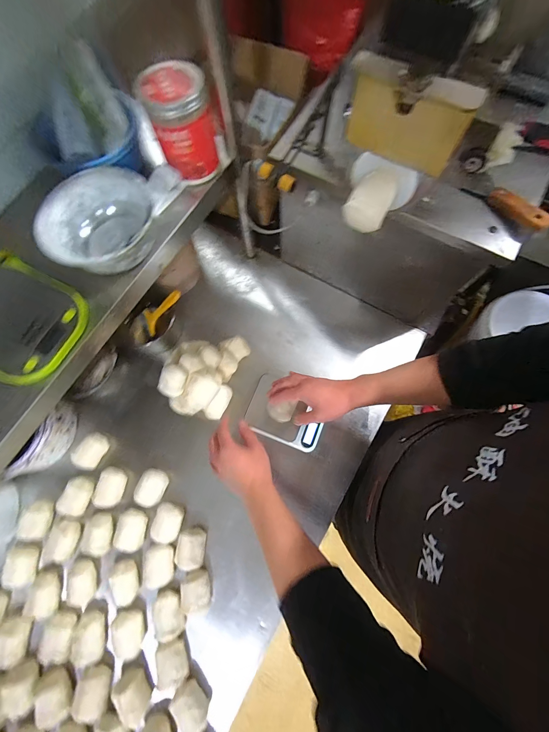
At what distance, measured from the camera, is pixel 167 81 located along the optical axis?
0.404 m

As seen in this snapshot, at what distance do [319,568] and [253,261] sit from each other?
72.3 centimetres

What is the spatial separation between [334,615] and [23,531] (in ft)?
2.254

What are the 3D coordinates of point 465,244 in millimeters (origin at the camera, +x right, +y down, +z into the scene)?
(303, -192, 455)

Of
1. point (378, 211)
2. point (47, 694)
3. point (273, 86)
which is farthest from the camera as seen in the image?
point (273, 86)

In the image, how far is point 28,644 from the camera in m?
0.583

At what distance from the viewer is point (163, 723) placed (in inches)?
21.50

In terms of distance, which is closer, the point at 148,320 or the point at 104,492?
the point at 104,492

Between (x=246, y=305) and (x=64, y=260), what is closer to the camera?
(x=64, y=260)

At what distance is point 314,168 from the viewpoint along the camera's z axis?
496 millimetres

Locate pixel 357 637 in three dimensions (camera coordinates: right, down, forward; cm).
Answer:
(9.0, 29.2, 31.0)

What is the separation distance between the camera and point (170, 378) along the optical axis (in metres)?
0.616

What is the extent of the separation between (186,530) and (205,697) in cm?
29.3

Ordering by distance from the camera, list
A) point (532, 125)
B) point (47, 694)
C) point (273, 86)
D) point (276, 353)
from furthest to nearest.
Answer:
point (276, 353) → point (273, 86) → point (47, 694) → point (532, 125)

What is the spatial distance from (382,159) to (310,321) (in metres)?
0.761

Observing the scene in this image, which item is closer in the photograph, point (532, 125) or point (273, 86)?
point (532, 125)

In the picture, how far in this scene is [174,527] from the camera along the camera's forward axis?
2.009 ft

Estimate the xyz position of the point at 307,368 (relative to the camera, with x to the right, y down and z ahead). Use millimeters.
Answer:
(127, 9, 1106)

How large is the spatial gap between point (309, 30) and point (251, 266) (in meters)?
0.575

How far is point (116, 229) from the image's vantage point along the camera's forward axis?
1.558ft

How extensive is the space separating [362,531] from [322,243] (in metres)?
0.640

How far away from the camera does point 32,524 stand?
0.635 m

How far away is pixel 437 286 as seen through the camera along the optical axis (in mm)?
679
